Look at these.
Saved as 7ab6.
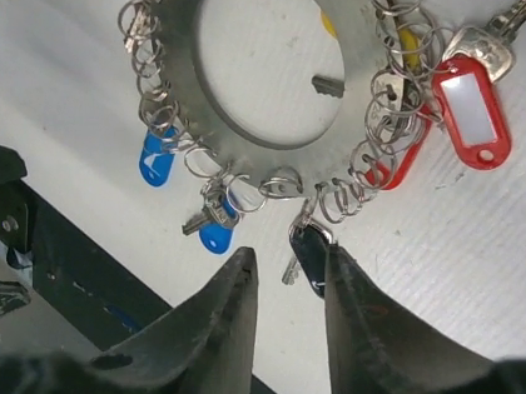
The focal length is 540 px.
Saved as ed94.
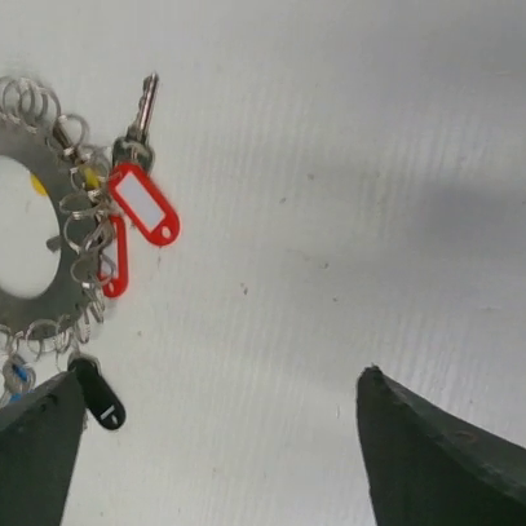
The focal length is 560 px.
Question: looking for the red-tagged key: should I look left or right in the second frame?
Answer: left

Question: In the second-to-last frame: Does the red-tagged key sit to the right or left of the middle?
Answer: right

